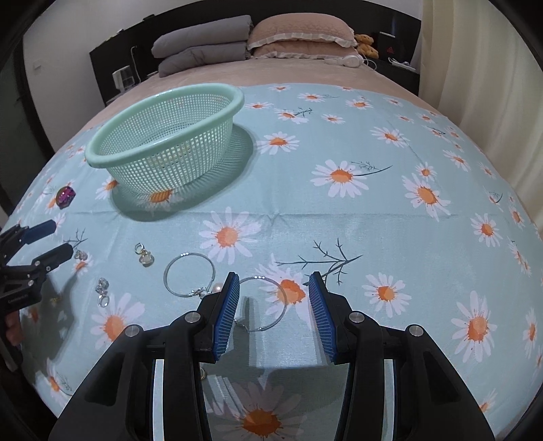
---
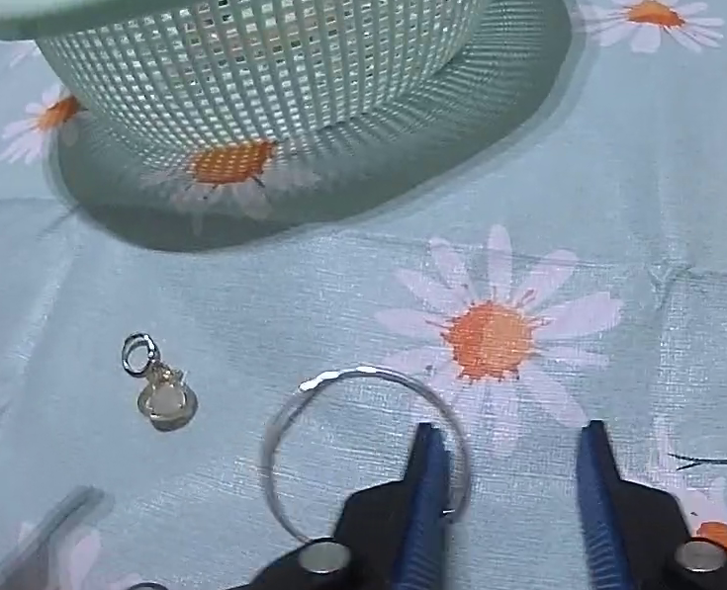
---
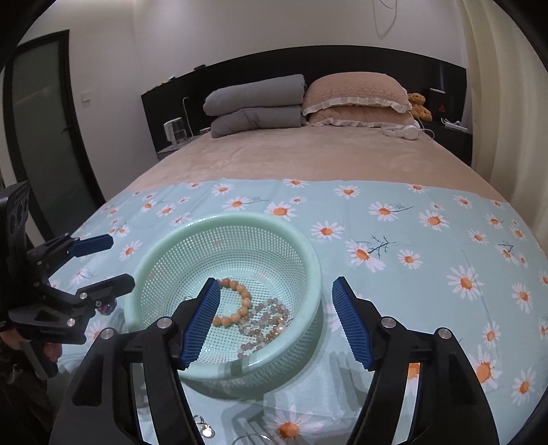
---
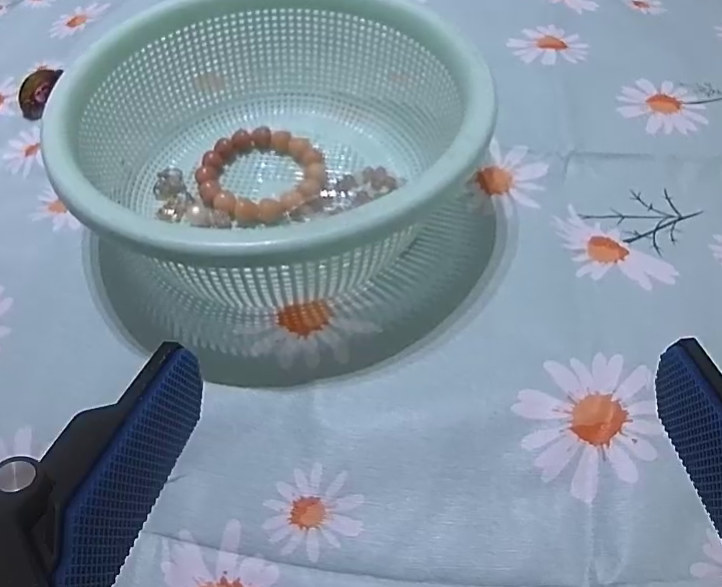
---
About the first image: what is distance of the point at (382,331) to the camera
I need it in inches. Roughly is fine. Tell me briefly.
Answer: I'd say 3in.
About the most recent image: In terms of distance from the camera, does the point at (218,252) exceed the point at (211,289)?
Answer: no
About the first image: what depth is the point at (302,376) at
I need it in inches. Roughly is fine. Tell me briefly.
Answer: Estimated at 4in.
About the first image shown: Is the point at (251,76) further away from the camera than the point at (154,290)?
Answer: yes
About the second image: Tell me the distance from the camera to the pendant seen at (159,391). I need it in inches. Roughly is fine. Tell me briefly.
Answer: 6in from the camera.
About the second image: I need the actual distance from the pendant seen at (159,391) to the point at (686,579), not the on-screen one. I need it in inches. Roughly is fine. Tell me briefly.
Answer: Straight line: 5in.
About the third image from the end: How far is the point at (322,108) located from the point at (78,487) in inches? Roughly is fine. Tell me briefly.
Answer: approx 5in
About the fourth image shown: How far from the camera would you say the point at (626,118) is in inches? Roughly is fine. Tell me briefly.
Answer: Somewhere near 13in.
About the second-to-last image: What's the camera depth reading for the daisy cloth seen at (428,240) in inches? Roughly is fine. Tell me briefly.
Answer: 11in, roughly.
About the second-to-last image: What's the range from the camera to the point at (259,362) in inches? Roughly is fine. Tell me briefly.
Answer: Roughly 5in from the viewpoint.
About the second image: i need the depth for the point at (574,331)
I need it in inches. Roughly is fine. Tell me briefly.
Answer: Around 5in.
